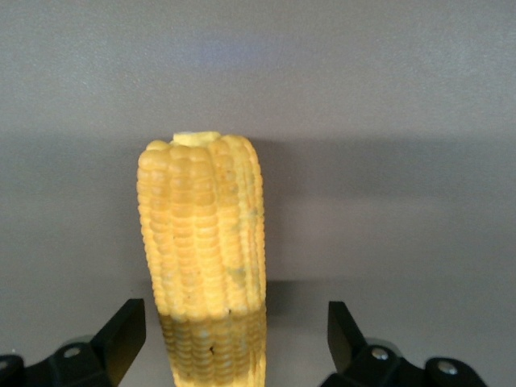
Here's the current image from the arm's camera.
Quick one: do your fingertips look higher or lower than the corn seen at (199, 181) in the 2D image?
Lower.
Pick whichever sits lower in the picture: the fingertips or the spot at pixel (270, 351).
The spot at pixel (270, 351).
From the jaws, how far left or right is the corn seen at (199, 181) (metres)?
0.010 metres to the left.
